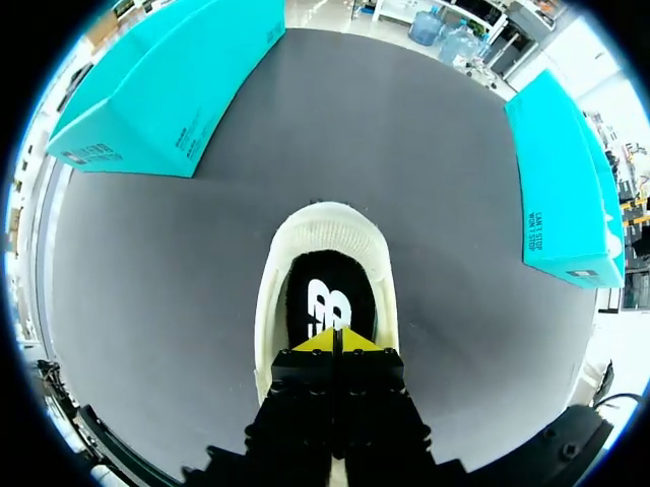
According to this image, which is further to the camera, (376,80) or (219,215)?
(376,80)

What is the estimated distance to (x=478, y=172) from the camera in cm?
21.2

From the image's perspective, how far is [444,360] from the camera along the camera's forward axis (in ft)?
0.619

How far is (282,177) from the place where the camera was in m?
0.187

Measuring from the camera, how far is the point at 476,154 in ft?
0.706

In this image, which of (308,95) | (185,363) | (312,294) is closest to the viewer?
(312,294)

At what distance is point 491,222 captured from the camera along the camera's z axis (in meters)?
0.208

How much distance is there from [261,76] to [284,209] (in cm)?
19.6

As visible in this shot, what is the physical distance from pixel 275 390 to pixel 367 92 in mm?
286

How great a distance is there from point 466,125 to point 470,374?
326mm

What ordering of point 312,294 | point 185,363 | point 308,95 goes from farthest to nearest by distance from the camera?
point 308,95 → point 185,363 → point 312,294

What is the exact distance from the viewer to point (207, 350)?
0.544 ft

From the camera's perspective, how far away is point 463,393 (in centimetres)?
18.8

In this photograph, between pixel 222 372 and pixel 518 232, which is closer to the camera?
pixel 222 372

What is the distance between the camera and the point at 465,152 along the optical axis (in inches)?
8.38

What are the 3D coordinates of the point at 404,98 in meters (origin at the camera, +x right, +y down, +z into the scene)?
(0.082, -0.190, 0.211)

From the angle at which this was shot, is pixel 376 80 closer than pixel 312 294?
No

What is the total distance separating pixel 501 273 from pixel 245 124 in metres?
0.343

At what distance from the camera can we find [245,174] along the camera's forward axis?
0.604ft

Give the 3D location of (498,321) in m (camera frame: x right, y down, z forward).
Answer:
(0.197, 0.088, 0.200)

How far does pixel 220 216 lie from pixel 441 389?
0.298 metres

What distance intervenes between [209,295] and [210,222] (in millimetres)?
70

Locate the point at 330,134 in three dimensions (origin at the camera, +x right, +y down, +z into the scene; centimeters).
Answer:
(-0.9, -11.8, 19.6)
